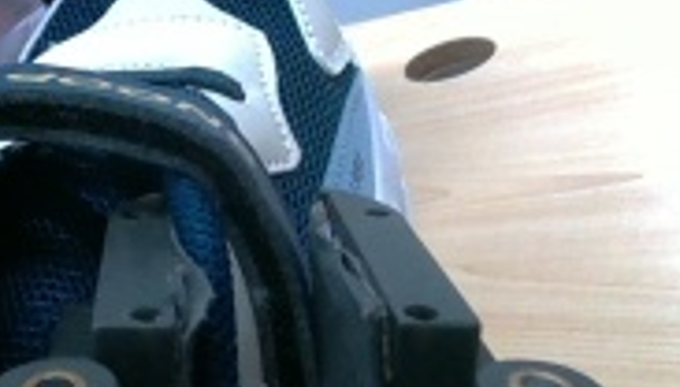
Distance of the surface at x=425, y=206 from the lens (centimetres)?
35 cm
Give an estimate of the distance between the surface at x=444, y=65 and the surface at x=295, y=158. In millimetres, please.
338 mm
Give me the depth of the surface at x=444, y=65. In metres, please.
0.46 m
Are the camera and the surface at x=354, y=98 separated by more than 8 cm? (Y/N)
Y
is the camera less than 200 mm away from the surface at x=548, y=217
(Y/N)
N
